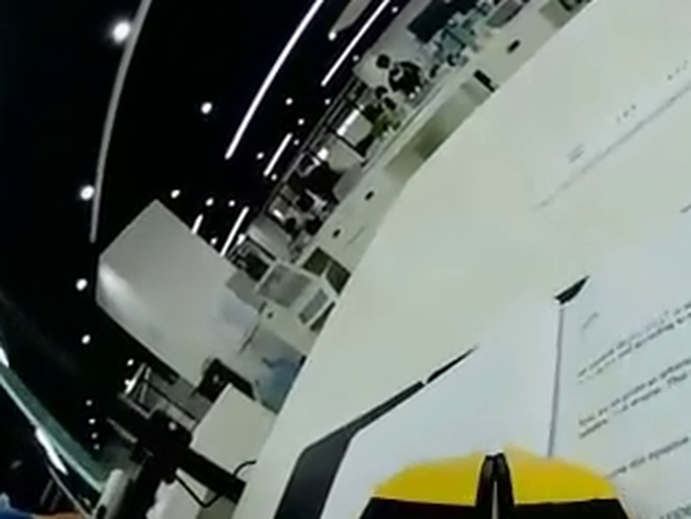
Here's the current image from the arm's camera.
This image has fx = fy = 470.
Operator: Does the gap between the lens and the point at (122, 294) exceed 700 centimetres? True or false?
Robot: False.
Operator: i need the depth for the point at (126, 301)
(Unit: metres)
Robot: 4.384 metres.
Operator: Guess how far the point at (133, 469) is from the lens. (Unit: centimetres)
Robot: Roughly 40.4 centimetres.
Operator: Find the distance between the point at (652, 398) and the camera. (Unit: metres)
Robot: Roughly 0.099 metres.
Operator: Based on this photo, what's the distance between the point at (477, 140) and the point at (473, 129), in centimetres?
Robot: The distance is about 12.5 centimetres.
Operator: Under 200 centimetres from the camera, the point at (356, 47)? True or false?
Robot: False.
